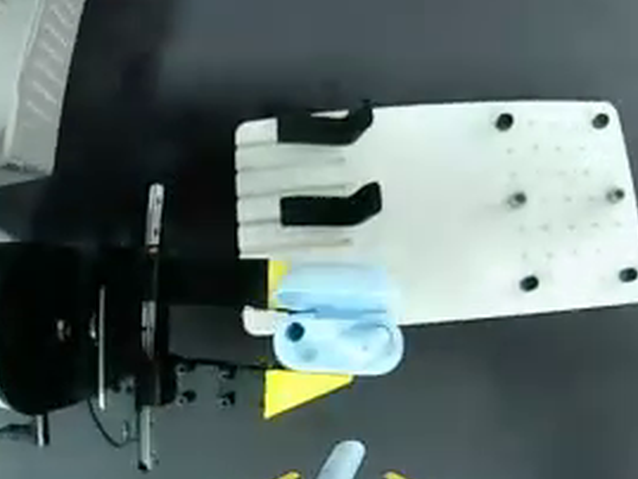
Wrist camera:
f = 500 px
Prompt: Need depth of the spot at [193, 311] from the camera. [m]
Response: about 0.360 meters

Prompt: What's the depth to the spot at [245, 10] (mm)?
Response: about 407 millimeters

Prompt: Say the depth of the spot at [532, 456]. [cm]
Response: about 30.8 centimeters

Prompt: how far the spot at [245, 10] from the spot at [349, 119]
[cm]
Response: about 16.4 centimeters

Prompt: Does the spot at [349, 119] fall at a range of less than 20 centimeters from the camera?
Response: no

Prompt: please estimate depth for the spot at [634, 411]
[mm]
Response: about 303 millimeters

